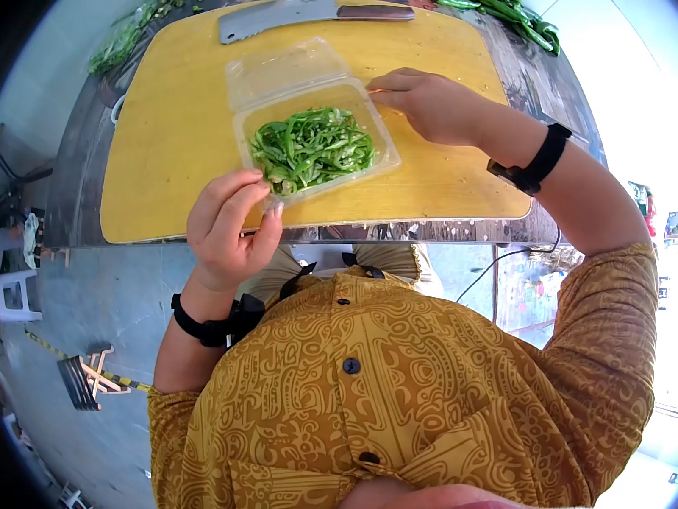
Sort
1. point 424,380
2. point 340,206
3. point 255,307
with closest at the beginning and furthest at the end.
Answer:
1. point 424,380
2. point 340,206
3. point 255,307

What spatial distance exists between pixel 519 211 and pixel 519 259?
1.083 m

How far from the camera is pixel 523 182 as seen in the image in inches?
7.73

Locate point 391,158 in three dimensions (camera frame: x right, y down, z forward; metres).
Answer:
(0.047, -0.089, 0.225)

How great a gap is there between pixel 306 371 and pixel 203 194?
0.161m

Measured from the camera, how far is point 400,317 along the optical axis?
20.2cm

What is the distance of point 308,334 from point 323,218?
11.7cm

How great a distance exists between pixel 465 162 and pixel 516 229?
0.121m

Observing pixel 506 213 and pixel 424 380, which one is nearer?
pixel 424 380

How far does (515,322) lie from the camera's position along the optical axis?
3.724 feet

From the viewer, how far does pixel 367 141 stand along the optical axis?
0.793ft

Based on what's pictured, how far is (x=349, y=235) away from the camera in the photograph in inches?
10.89

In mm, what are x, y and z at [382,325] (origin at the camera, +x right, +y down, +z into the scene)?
(35, 57, 201)

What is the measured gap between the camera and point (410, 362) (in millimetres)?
173

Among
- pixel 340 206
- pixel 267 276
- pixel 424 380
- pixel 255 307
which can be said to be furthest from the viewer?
pixel 267 276

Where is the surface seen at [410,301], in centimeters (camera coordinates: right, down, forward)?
(6.2, 4.1, 21.7)

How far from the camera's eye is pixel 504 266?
3.600 ft

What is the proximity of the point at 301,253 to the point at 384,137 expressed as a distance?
810 mm

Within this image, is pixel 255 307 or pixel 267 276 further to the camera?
pixel 267 276

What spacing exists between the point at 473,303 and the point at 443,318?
3.401 ft

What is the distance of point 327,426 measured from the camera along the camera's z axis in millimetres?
150

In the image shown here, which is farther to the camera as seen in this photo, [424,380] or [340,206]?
[340,206]

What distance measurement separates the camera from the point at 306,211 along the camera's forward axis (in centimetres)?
26.1
